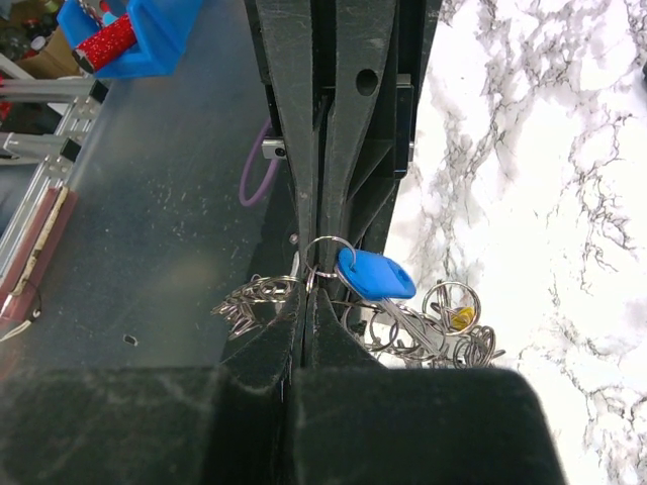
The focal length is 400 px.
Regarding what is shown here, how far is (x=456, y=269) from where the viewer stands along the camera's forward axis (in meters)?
0.405

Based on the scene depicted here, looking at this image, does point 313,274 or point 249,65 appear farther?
point 249,65

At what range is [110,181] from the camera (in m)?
0.607

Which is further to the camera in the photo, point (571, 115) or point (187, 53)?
point (187, 53)

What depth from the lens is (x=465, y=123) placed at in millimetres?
458

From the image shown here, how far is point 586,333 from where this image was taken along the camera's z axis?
1.149 ft

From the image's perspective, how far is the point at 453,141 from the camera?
1.491 ft

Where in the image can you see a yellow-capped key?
[461,319]

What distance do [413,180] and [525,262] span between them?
0.147m

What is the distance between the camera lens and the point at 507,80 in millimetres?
460

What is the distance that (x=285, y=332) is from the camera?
10.0 cm

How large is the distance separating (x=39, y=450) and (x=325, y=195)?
127 millimetres

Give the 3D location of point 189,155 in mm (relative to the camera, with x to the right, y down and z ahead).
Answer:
(-198, -130, 573)

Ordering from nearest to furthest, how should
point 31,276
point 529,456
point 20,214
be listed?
point 529,456
point 31,276
point 20,214

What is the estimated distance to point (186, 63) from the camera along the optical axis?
25.47 inches

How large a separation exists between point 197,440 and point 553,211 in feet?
1.430

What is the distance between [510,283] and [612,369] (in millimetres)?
107

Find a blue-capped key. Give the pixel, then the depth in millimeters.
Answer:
(374, 275), 153 millimeters

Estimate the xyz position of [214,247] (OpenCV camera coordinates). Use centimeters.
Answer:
(-14.1, 0.3, 50.3)
